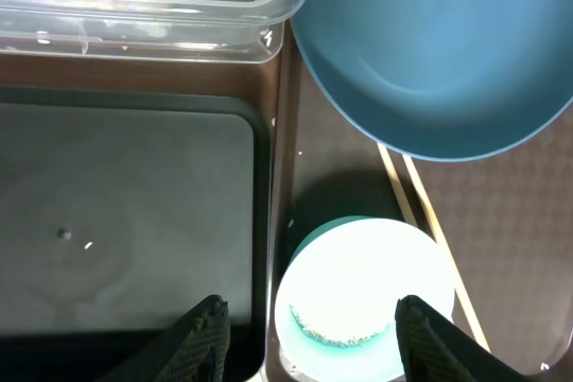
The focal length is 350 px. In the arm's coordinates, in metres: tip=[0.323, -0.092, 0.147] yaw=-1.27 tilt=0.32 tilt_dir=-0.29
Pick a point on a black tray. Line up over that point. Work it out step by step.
Black tray: at (86, 246)
Where the gripper would land: (269, 199)
Offset right in the picture: about -0.123 m
Offset up in the picture: about -0.029 m
Picture right, in the arm's axes = (cos(yaw), sin(yaw)) = (cos(-1.27), sin(-1.27)) = (0.296, -0.955)
Picture up, in the arm's axes = (-sin(yaw), cos(yaw)) = (0.955, 0.296)
Move = offset right * picture right + offset up * picture up = -0.123 * (0.296, -0.955) + (-0.029) * (0.955, 0.296) = (-0.064, 0.109) m
Target = tip + move = (0.323, -0.092) + (-0.064, 0.109) = (0.259, 0.017) m
Distance to move = sqrt((-0.064)^2 + 0.109^2) = 0.126 m
Lined up to begin with (within 0.02 m)? 0.126 >= 0.02, so no
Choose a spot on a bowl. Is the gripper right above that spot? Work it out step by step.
Bowl: at (361, 287)
Where the gripper would land: (269, 199)
Offset right in the picture: about 0.070 m
Offset up in the picture: about -0.072 m
Picture right, in the arm's axes = (cos(yaw), sin(yaw)) = (cos(-1.27), sin(-1.27)) = (0.296, -0.955)
Picture up, in the arm's axes = (-sin(yaw), cos(yaw)) = (0.955, 0.296)
Move = offset right * picture right + offset up * picture up = 0.070 * (0.296, -0.955) + (-0.072) * (0.955, 0.296) = (-0.048, -0.088) m
Target = tip + move = (0.323, -0.092) + (-0.048, -0.088) = (0.275, -0.180) m
Distance to move = sqrt((-0.048)^2 + (-0.088)^2) = 0.100 m
Lined up (within 0.02 m)? 0.100 >= 0.02, so no
